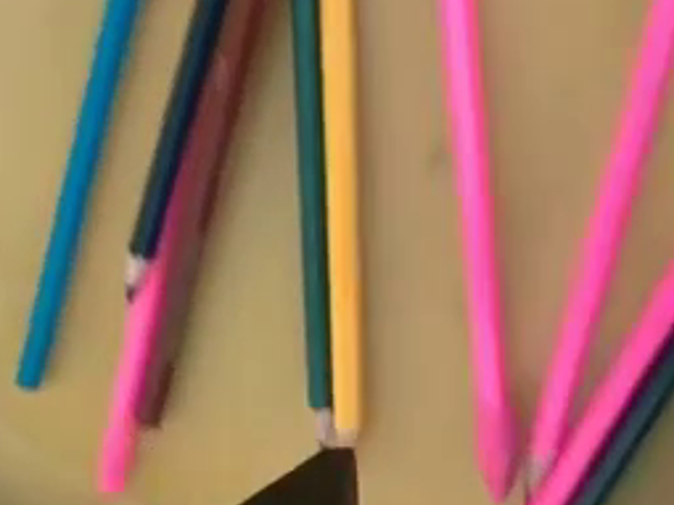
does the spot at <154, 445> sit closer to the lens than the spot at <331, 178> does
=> No.
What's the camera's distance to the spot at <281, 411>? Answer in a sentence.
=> I'd estimate 0.230 m.
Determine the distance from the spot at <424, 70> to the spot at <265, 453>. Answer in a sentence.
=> It comes to 0.109 m.
